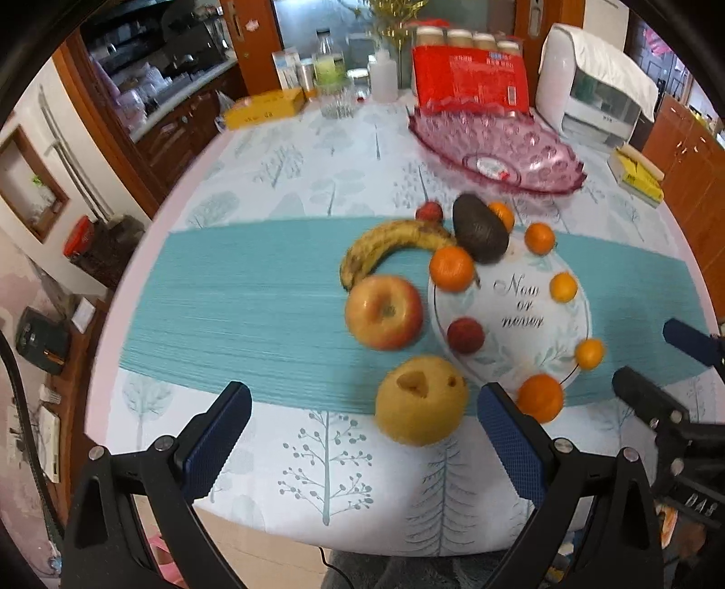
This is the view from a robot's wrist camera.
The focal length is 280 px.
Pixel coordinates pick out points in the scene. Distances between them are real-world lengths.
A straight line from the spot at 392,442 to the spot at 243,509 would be 157 mm long.
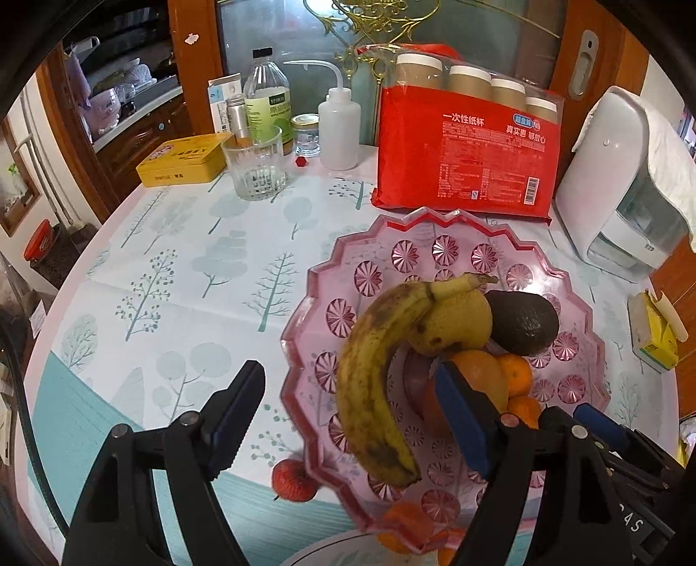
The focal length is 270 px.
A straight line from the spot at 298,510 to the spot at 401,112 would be 382 mm long.
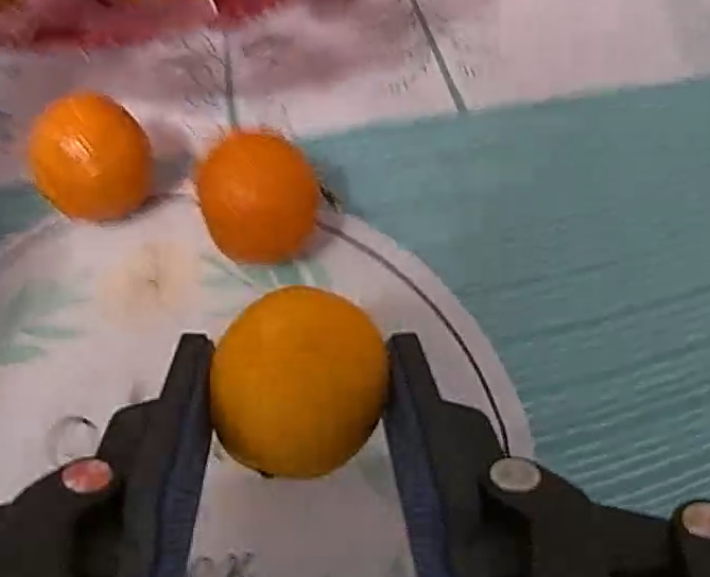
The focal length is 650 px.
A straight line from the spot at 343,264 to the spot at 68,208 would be 86 mm long.
